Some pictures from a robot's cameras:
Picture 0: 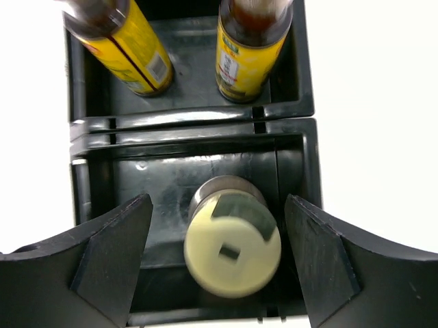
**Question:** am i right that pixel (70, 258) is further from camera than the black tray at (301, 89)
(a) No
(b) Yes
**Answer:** a

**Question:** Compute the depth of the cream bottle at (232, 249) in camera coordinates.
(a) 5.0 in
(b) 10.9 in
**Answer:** a

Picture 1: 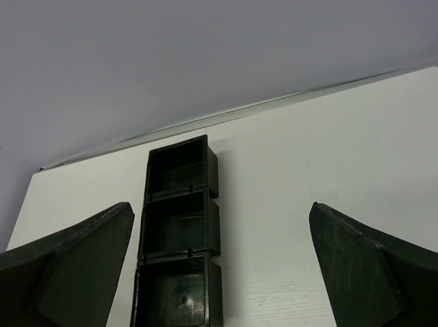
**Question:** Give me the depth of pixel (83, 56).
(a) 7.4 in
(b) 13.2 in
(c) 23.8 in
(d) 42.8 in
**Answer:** c

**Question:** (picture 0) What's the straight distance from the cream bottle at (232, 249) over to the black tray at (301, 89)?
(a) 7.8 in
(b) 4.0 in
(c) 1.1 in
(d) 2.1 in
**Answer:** b

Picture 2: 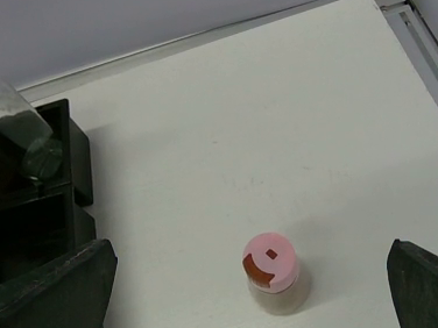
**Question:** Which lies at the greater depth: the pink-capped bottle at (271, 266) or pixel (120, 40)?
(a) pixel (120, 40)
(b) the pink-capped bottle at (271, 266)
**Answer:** a

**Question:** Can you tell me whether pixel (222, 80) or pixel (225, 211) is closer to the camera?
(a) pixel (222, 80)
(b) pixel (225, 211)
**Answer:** b

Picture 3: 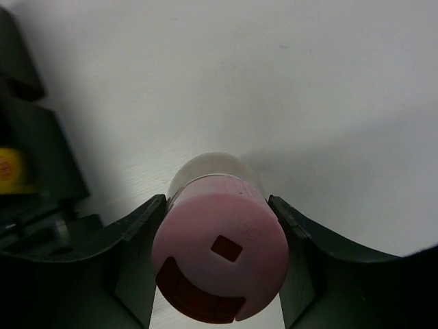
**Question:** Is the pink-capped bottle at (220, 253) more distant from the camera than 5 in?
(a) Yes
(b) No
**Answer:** b

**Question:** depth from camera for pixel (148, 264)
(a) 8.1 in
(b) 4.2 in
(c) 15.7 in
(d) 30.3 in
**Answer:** b

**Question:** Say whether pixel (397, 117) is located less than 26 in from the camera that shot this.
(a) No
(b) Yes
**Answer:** b

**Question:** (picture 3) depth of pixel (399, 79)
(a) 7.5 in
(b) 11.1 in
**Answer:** b

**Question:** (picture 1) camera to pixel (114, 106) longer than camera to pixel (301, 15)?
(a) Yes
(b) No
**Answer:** a

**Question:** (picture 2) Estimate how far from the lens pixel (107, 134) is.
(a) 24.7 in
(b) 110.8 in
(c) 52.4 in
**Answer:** a

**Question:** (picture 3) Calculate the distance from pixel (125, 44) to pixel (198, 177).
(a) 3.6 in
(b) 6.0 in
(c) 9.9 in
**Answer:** c

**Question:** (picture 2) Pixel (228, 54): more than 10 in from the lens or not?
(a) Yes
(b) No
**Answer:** a

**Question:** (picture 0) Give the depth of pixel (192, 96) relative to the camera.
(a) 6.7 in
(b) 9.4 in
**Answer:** b

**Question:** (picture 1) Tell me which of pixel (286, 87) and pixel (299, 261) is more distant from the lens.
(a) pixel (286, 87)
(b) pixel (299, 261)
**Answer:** a

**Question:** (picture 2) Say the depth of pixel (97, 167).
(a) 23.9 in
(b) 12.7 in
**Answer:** a

